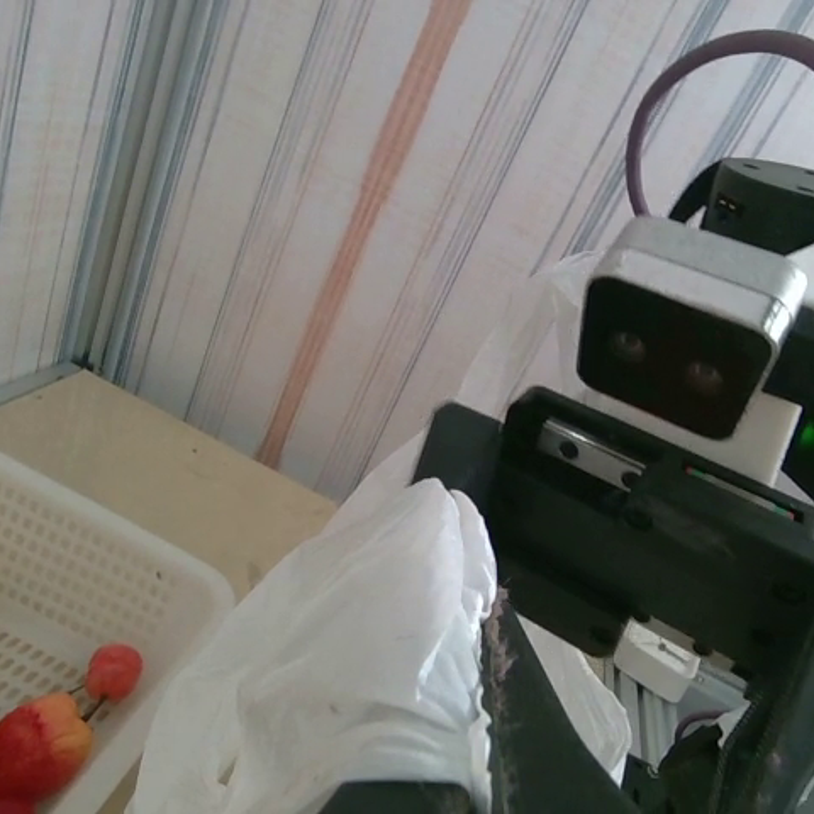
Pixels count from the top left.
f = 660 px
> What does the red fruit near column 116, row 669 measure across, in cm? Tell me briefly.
I'd put it at 3.3cm.
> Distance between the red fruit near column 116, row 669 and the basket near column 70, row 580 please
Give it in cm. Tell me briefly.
roughly 7.9cm
